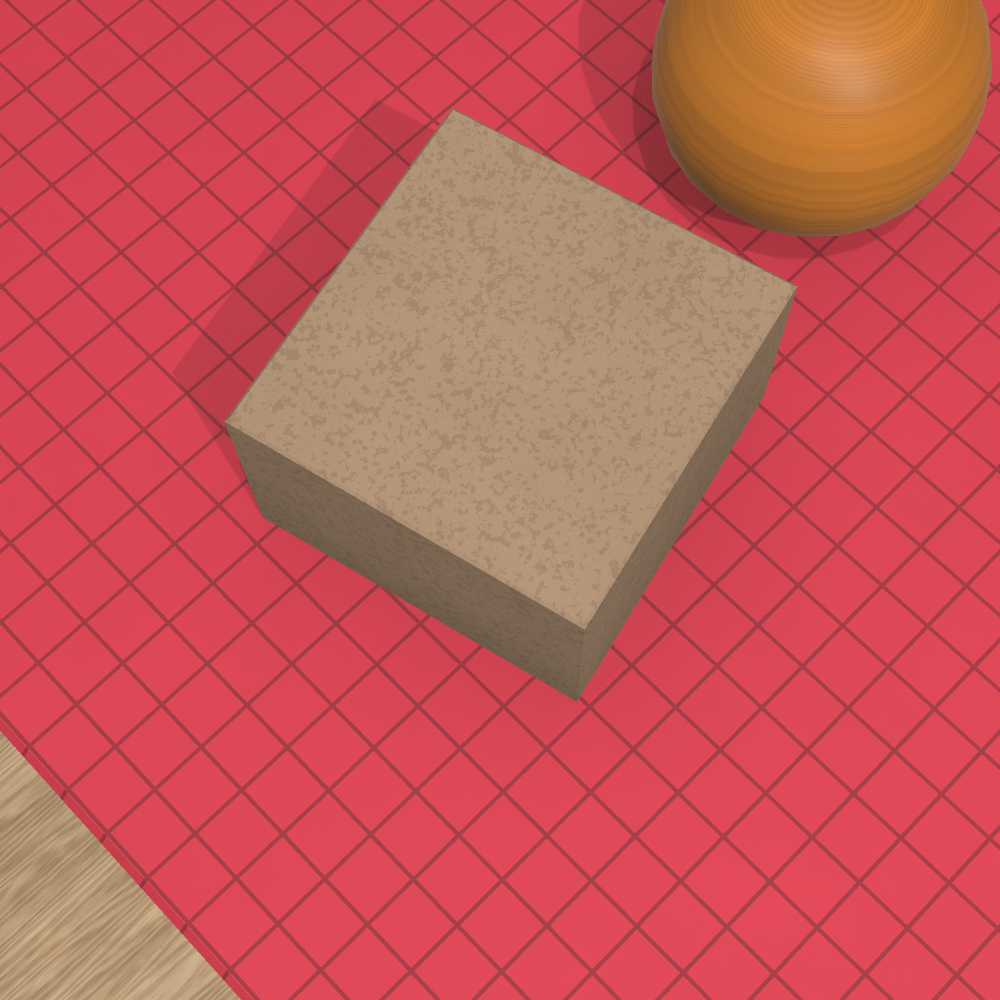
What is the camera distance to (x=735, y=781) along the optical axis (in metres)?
0.404

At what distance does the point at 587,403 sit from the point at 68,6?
21.3 centimetres

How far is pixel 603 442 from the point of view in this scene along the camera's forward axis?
370 mm

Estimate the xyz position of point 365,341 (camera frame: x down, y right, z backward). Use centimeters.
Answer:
(-3.4, -2.9, -38.0)

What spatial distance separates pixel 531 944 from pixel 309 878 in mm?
53

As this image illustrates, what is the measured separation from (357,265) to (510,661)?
100 millimetres

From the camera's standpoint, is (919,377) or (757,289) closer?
(757,289)

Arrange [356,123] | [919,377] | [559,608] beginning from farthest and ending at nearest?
[356,123], [919,377], [559,608]

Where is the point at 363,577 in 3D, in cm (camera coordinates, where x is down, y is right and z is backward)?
(1.9, -3.3, -42.3)

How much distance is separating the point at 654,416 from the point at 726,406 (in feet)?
0.059

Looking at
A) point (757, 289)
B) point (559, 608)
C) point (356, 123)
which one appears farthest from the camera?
point (356, 123)

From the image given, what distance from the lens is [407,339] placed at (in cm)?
38.0

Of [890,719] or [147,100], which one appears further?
[147,100]

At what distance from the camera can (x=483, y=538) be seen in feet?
1.190

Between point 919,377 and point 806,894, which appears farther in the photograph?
point 919,377

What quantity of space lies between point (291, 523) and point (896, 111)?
170 millimetres

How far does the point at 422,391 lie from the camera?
0.375m

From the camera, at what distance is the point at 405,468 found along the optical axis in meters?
0.369

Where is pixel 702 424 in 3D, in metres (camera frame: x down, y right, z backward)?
(-0.016, 0.043, -0.371)

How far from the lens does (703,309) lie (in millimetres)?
381

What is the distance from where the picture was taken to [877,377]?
441 millimetres

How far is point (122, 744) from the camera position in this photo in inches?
16.11

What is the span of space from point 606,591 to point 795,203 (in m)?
0.114
